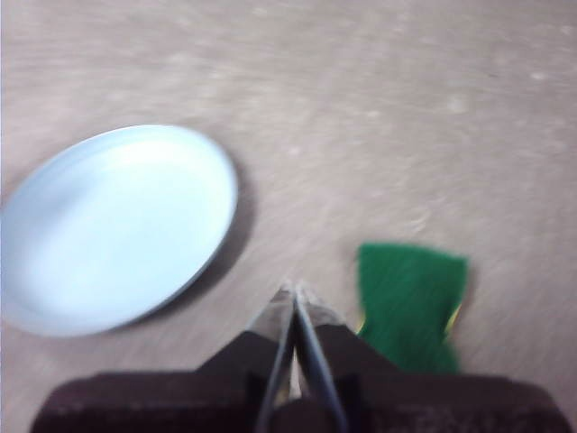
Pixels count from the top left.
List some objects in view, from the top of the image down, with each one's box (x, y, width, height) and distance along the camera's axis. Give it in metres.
1. light blue plate: [2, 125, 235, 211]; 0.345 m
2. green cloth: [359, 244, 108, 129]; 0.246 m

